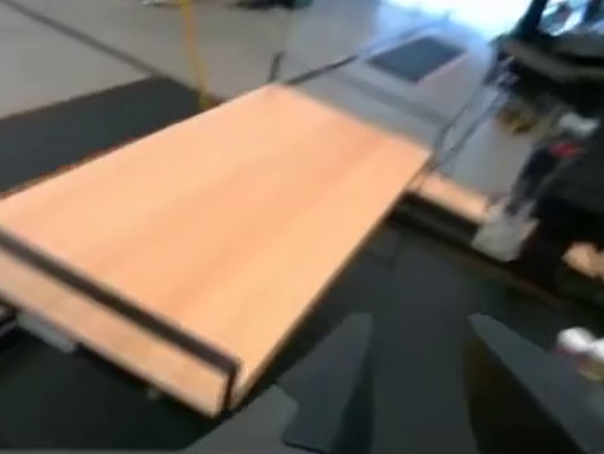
Which is the more faraway one, the shelf at (189, 189) or point (195, 7)?
A. point (195, 7)
B. the shelf at (189, 189)

A

What's the distance to point (454, 71) from the camera position?
A. 4.48 m
B. 2.71 m

A

From where this photo was taken, how far away is point (295, 19)?
A. 16.86 m
B. 2.29 m
C. 8.67 m
D. 4.46 m

D

how far is it point (195, 7) to the shelf at (189, 189)
A. 4.06 m
B. 2.34 m
C. 1.35 m

A

I need to know: is point (21, 276) over 0.14 m from the camera?
A. No
B. Yes

B

